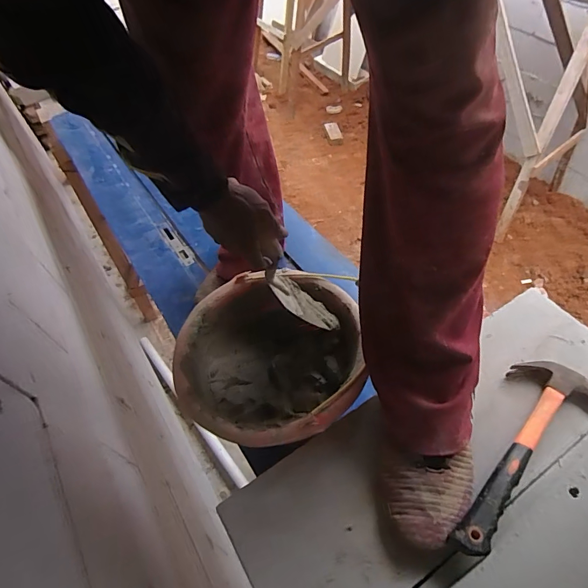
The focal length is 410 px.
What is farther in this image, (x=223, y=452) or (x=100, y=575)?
(x=223, y=452)

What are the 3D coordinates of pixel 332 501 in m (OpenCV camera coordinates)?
(0.049, 0.264, 0.521)

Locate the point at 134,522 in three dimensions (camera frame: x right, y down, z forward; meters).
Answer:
(-0.284, 0.408, 0.728)

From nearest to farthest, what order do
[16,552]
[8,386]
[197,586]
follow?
[16,552] → [8,386] → [197,586]

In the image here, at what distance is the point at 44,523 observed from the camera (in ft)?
1.50

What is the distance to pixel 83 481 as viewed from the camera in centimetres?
62.1

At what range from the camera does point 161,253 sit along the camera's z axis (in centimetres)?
103.6

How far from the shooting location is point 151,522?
0.82m

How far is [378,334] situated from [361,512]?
8.75 inches

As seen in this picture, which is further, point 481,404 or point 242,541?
point 481,404

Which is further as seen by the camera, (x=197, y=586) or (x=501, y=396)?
(x=197, y=586)

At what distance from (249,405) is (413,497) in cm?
28.1

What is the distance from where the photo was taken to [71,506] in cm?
54.5

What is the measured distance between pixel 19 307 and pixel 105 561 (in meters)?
0.48

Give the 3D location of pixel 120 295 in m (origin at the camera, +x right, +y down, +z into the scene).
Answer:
(-1.128, 0.009, 2.649)

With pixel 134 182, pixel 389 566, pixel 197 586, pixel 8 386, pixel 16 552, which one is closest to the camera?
pixel 16 552

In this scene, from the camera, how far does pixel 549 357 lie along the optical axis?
0.61 m

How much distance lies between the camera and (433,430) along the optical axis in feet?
1.56

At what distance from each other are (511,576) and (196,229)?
0.93 m

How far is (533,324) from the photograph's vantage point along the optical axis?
64.6 centimetres

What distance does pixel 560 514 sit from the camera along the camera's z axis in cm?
42.4

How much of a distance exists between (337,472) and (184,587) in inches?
19.96

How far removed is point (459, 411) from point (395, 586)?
0.21 meters
